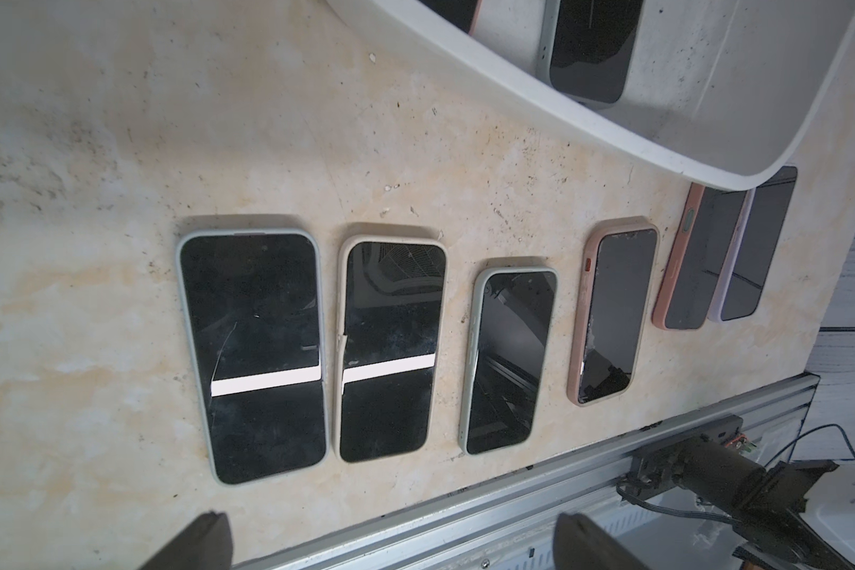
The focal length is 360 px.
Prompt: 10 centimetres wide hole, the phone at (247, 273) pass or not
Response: Yes.

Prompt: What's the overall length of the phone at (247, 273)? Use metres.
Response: About 0.146 metres.

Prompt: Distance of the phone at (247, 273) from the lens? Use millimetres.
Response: About 194 millimetres.

